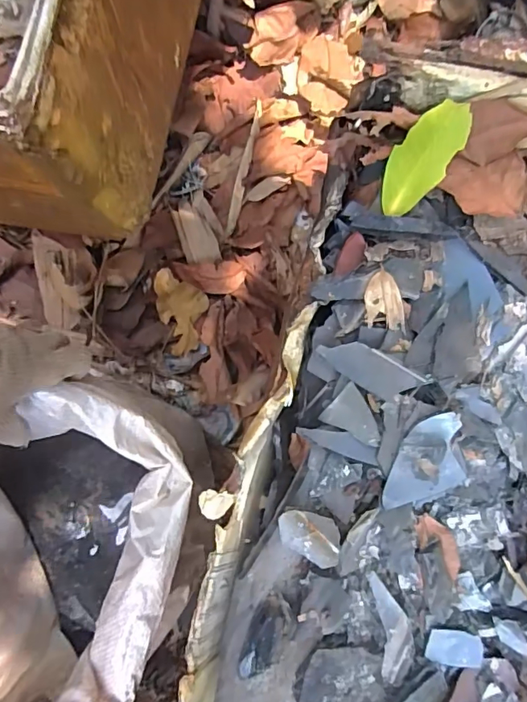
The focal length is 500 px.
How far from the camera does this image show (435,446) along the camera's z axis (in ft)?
1.489

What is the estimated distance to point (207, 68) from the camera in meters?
0.763

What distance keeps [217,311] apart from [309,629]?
18.03 inches

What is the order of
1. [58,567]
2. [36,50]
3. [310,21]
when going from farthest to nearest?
1. [310,21]
2. [58,567]
3. [36,50]

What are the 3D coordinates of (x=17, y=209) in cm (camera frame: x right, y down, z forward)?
(-27.3, -16.4, 55.9)

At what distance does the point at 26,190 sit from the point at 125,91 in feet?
0.444

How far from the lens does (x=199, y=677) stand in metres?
0.418

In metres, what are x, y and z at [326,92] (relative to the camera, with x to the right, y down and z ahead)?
(0.102, -0.423, 0.770)

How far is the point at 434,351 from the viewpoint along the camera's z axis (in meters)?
0.448

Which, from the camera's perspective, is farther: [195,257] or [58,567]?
[195,257]

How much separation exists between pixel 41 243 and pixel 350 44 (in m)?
0.593

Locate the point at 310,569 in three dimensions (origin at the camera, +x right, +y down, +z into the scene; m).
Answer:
(0.043, 0.185, 0.450)

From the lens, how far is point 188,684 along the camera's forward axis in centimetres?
40.0

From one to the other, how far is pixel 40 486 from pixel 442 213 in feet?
1.968

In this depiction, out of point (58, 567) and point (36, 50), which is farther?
point (58, 567)

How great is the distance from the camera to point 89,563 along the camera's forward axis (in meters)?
0.646

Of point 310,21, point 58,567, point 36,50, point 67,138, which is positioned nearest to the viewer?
point 36,50

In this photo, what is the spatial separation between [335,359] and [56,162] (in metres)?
0.296

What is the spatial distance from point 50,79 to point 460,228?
36.9 cm

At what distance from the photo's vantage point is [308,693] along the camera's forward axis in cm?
42.9

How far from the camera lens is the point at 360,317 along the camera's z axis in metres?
0.485

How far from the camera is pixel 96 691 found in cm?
51.2
